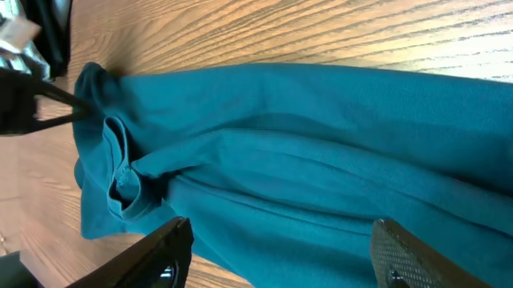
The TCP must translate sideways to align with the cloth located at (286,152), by 0.4 cm to the right.
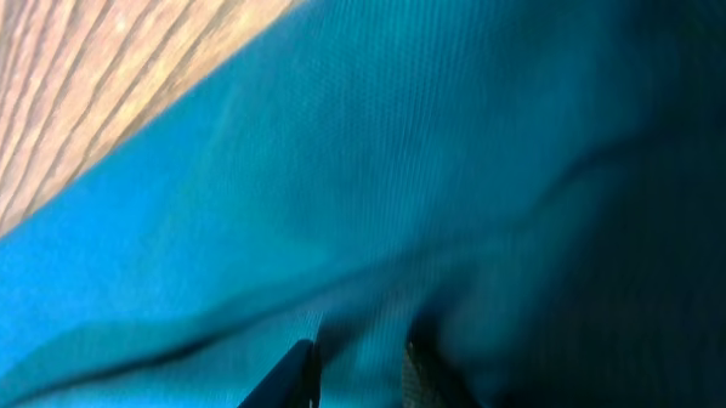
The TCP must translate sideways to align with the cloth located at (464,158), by 2.2 cm to the right.
